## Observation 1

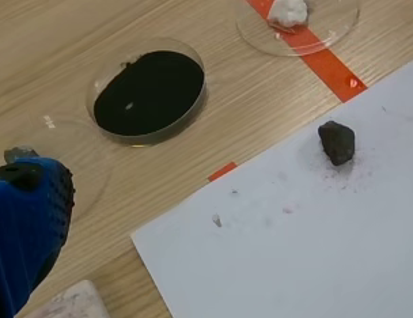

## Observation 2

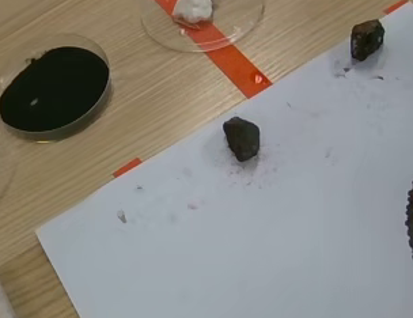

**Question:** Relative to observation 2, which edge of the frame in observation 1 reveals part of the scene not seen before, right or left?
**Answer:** left

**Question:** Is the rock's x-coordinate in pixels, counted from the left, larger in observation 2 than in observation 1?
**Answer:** no

